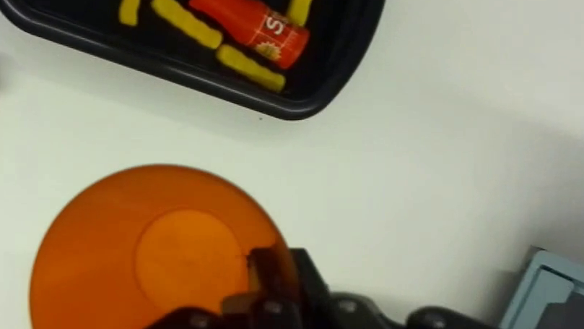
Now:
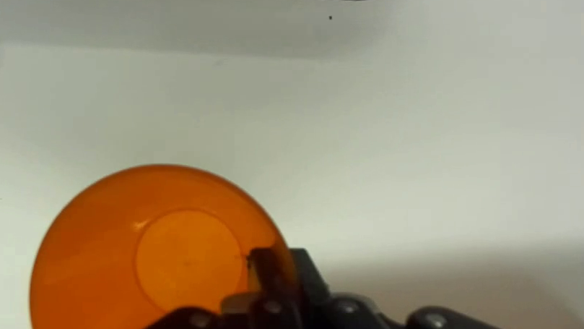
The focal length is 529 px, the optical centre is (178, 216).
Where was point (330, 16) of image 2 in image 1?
[260, 117]
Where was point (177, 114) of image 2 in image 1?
[143, 157]
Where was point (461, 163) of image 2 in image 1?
[317, 229]
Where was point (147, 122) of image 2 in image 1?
[121, 157]
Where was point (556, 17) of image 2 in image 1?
[391, 152]
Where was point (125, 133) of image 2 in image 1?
[103, 161]
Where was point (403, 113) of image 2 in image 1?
[290, 190]
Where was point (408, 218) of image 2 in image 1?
hidden
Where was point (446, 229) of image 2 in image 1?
hidden
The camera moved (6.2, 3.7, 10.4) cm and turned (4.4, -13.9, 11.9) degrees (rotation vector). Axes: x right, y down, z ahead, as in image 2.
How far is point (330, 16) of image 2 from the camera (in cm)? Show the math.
Match in image 1: (260, 117)
Lens distortion: small
With the camera's turn undone = (260, 117) rotated by (-4.4, 13.9, -11.9) degrees = (377, 124)
Disparity in y = 124 - 16 = 108 px
Pixels from centre = 124 - 216 = -92 px
Depth = (focal length · move down - pixels from centre · move ahead) / disparity = (529 · 3.7 - (-92) · 10.4) / 108 = (1957.3 - (-956.8)) / 108 = 2914.1 / 108 = 27.0 cm
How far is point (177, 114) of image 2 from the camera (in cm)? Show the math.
Match in image 1: (143, 157)
Lens distortion: small
With the camera's turn undone = (143, 157) rotated by (-4.4, 13.9, -11.9) degrees = (264, 192)
Disparity in x = 264 - 177 = 87 px
Pixels from centre = 264 - 178 = 86 px
Depth = (focal length · move right - pixels from centre · move ahead) / disparity = (529 · 6.2 - 86 · 10.4) / 87 = (3279.8 - 894.4) / 87 = 2385.4 / 87 = 27.4 cm
